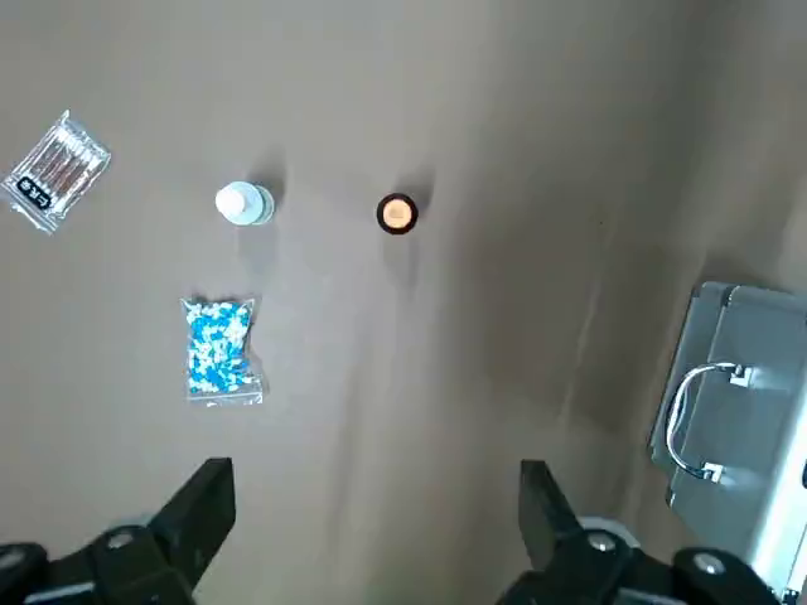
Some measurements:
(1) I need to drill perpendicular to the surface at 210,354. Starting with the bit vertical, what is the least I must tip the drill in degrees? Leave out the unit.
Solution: 5
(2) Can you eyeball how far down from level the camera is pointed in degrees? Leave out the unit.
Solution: 81
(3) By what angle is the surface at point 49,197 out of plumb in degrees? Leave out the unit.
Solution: 90
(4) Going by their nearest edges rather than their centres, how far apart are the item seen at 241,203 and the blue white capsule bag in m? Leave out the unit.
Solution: 0.098
